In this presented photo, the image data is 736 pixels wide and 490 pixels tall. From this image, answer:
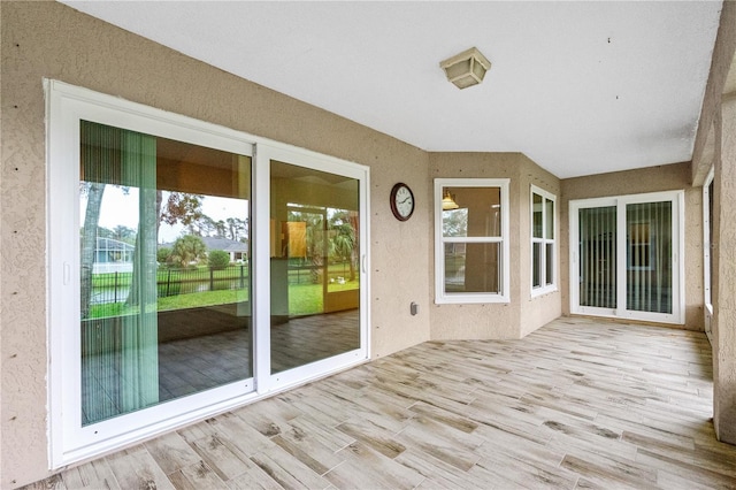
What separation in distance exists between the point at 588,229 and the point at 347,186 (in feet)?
15.3

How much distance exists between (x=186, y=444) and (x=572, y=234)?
619 centimetres

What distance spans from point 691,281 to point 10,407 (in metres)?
7.22

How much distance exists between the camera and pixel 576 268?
5.96 metres

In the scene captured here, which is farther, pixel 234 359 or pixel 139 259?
pixel 234 359

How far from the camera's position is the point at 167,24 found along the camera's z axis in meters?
2.03

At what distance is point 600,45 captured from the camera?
2.20 meters

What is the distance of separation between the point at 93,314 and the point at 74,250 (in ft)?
1.27

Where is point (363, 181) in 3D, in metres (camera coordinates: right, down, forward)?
(-0.04, -0.67, 3.62)

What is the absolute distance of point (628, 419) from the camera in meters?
2.36

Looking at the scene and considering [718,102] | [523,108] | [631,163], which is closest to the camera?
[718,102]

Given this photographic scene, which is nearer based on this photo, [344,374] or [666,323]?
[344,374]

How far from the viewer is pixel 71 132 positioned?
1896 millimetres

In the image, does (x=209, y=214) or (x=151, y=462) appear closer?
(x=151, y=462)

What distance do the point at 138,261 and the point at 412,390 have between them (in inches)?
88.2

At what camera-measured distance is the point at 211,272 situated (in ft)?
8.17

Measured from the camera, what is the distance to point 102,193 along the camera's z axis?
6.66ft

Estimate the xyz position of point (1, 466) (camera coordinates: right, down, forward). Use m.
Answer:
(-1.77, 1.07, 1.67)

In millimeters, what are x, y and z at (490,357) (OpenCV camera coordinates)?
(1327, 1215, 3738)

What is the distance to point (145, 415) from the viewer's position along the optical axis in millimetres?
2160

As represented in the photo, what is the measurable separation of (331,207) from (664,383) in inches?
131

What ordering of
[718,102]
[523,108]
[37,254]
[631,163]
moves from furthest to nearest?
[631,163] > [523,108] > [718,102] > [37,254]

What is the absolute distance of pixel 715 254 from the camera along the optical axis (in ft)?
7.15
